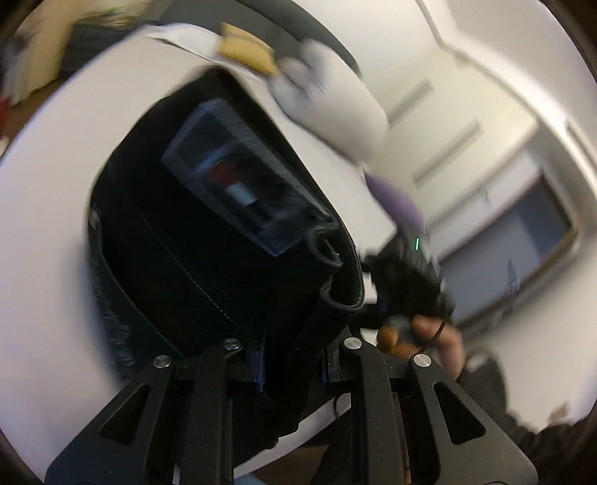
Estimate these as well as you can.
Comparing the surface at (270, 65) with the surface at (406, 158), the nearer to the camera is the surface at (270, 65).
Of the surface at (360, 154) and the surface at (399, 147), the one with the larger depth is the surface at (399, 147).
Relative to the camera, the surface at (301, 128) sits at a depth of 109.0 centimeters.
From where the picture was taken, the surface at (368, 133) is about 115.2 centimeters away.
The surface at (316, 106) lies at roughly 100.3 centimeters from the camera.
